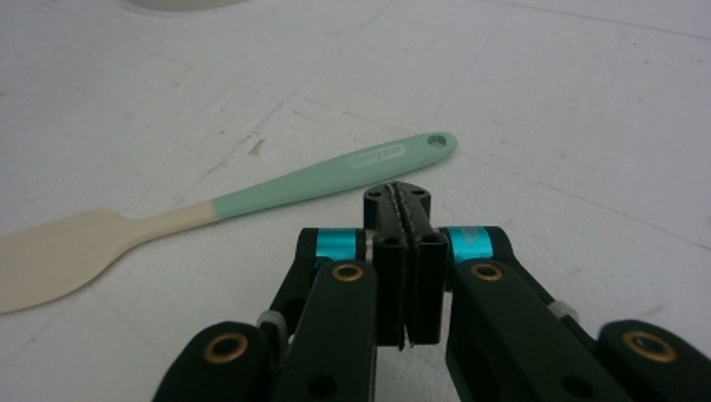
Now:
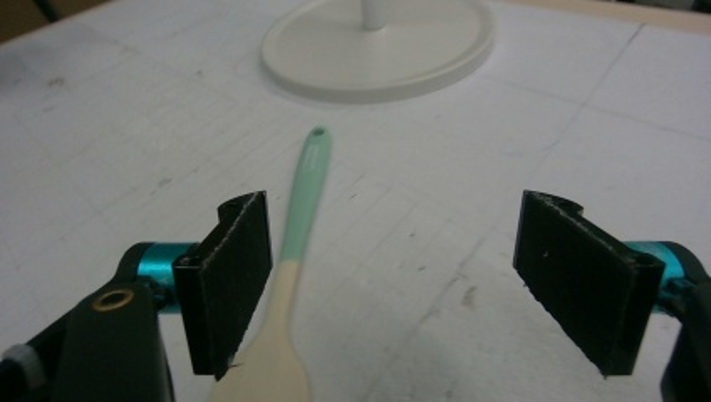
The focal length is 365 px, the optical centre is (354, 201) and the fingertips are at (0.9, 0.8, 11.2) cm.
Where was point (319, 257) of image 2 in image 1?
[135, 135]
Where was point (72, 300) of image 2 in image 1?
out of view
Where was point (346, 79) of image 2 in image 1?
out of view
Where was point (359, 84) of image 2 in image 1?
out of view
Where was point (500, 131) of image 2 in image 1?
[325, 17]
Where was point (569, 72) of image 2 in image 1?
out of view
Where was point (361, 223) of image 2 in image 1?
[179, 105]
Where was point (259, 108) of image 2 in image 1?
[108, 23]
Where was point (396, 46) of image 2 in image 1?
out of view
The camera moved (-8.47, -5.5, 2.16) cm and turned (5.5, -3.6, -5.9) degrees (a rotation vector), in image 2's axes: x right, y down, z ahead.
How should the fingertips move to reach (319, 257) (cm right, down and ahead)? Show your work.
Match in image 1: (135, 135)
Lens distortion: small
Without the rotation = (135, 135) rotated by (-5.5, 3.6, 5.9) degrees = (174, 152)
Parallax in x = 174 - 319 = -145 px
Pixels from centre = 174 - 354 = -180 px
Depth = (focal length * move right - pixels from centre * move ahead) / parallax = (365 * (-8.47) - (-180) * 2.16) / (-145) = (-3091.55 - (-388.8)) / (-145) = -2702.75 / (-145) = 18.6 cm
Right of the camera = (x - centre x) * depth / focal length = (319 - 354) * 18.6 / 365 = -1.8 cm
Down from the camera = (y - centre y) * depth / focal length = (257 - 201) * 18.6 / 365 = 2.9 cm
Offset = (right, down, depth) - fingertips = (-1.8, 2.9, 18.6) - (0.9, 0.8, 11.2) = (-2.7, 2.1, 7.4) cm
Would the fingertips close on that exact spot? no
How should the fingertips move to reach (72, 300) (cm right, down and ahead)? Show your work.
Match in image 1: out of view, so can't triangulate
Depth by eye ~ 18.2 cm
Right of the camera ~ -14.2 cm
Down from the camera ~ 5.0 cm
Offset = (right, down, depth) - fingertips = (-14.2, 5.0, 18.2) - (0.9, 0.8, 11.2) = (-15.1, 4.2, 7.0) cm
Would the fingertips close on that exact spot? no
